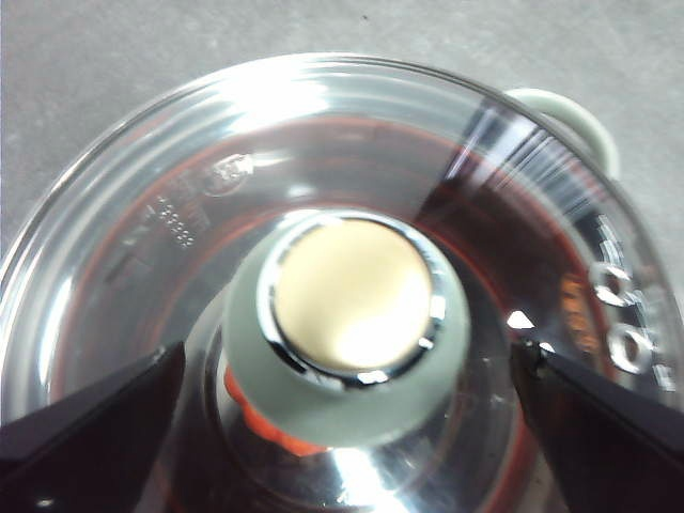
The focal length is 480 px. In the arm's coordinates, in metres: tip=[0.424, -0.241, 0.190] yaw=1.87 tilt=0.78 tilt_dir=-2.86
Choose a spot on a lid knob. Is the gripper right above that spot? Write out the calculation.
Lid knob: at (353, 320)
Spot straight below the gripper: (349, 355)
Gap right in the image ≈ 0.001 m
Gap up in the image ≈ 0.005 m
Image right, in the arm's axes = (cos(yaw), sin(yaw)) = (cos(1.87), sin(1.87)) = (-0.295, 0.956)
Image up, in the arm's axes = (-sin(yaw), cos(yaw)) = (-0.956, -0.295)
Move = gap right × image right + gap up × image up = 0.001 × (-0.295, 0.956) + 0.005 × (-0.956, -0.295) = (-0.005, -0.001) m
Goal = tip + move = (0.424, -0.241) + (-0.005, -0.001) = (0.419, -0.242) m
Length of the move = √((-0.005)² + (-0.001)²) = 0.005 m
Lined up (within 0.02 m)? 0.005 < 0.02, so yes
